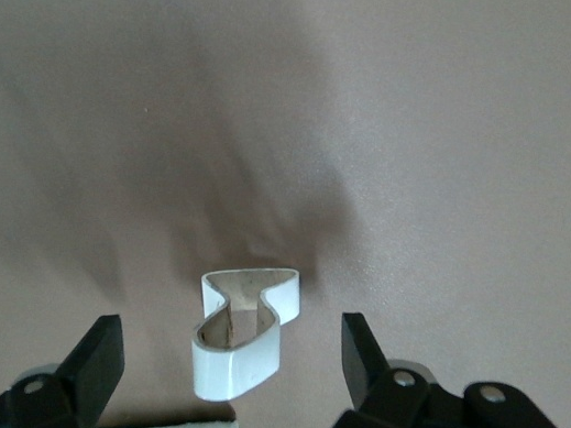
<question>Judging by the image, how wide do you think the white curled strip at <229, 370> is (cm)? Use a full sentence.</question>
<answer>Width-wise, the white curled strip at <229, 370> comes in at 2.8 centimetres.</answer>
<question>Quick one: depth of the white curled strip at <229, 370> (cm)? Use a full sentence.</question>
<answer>The white curled strip at <229, 370> appears at a camera distance of 12.6 centimetres.</answer>
